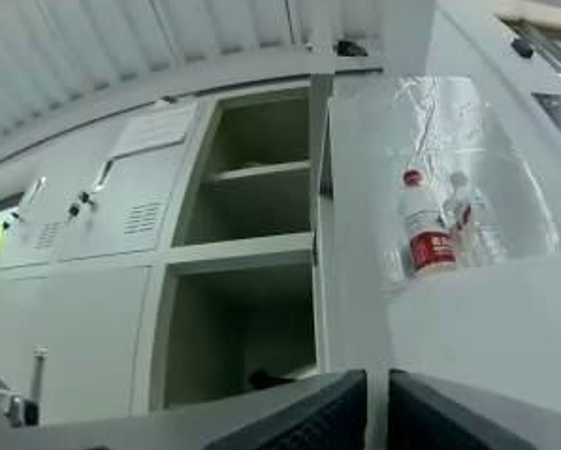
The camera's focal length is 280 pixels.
Find the distance between point [541, 81] and the camera. Tell me briefly.
Roughly 1134 mm from the viewpoint.
How far does the camera sit from point [217, 187]? Tell me briefly.
Looks like 653 mm.
How much more remote from the camera is point [196, 25] than point [255, 192]? Answer in a sentence.
Depth difference is 842 mm.
